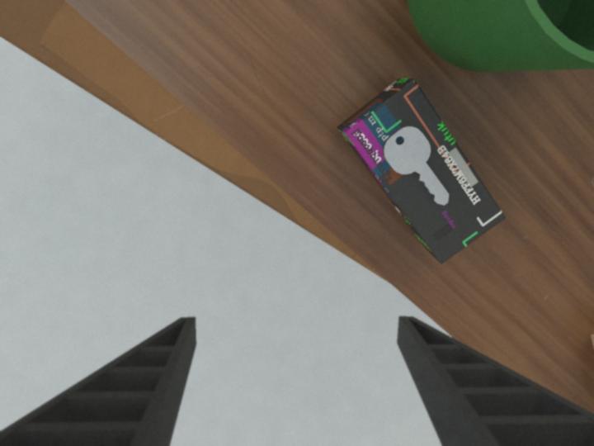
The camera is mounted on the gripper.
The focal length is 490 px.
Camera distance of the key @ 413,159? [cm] roughly 23 centimetres
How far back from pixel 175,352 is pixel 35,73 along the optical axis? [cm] roughly 71 centimetres
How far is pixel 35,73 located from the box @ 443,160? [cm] roughly 78 centimetres
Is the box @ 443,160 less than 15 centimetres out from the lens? nope
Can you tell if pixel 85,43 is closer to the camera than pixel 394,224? yep
